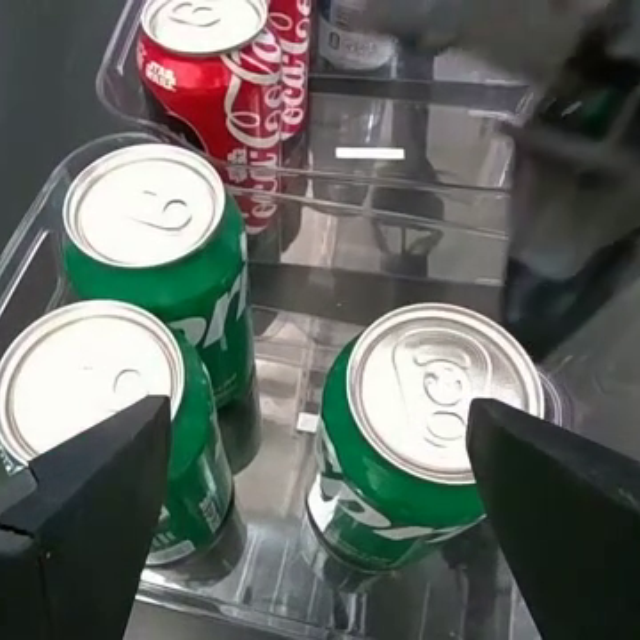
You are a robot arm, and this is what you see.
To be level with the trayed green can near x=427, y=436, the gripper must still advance 3.4 cm.
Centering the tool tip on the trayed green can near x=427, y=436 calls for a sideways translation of 3.1 cm right.
